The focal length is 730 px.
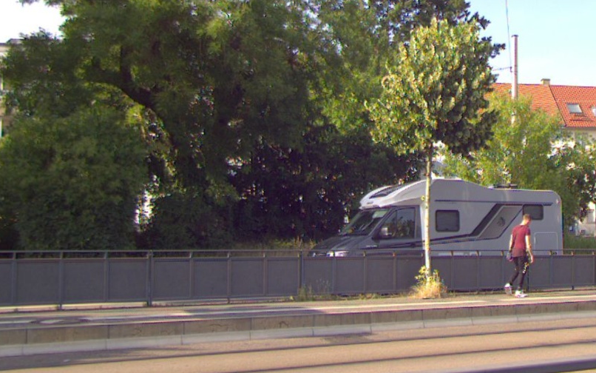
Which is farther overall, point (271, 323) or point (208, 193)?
point (208, 193)

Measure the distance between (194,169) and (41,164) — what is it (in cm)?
653

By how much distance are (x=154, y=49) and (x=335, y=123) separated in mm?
13153

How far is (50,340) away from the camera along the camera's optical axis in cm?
993

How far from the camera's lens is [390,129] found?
15013mm

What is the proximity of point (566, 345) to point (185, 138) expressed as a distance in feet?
55.1

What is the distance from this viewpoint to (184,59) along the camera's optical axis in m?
27.0

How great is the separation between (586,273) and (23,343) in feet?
42.6

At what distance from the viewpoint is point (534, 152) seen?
3117 cm

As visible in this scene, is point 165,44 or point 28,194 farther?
point 165,44

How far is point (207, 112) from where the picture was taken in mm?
23601

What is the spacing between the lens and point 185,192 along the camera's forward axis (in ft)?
83.0

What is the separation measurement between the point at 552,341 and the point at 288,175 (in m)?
19.8

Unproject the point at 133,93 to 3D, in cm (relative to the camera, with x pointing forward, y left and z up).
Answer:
(2549, 540, 297)

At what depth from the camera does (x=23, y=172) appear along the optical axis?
1987cm

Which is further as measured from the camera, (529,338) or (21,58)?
(21,58)

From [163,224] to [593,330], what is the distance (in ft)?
51.2

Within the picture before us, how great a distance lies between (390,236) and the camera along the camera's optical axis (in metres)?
17.1

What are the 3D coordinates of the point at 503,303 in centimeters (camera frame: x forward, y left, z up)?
(1281, -374, -203)

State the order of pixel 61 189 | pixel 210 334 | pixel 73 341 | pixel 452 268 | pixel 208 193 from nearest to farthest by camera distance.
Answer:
pixel 73 341 → pixel 210 334 → pixel 452 268 → pixel 61 189 → pixel 208 193

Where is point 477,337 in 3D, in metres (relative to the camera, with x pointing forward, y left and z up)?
(10.10, -2.57, -2.07)

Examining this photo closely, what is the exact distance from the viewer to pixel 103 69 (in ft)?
77.7

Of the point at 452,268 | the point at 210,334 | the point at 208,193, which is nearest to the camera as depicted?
the point at 210,334
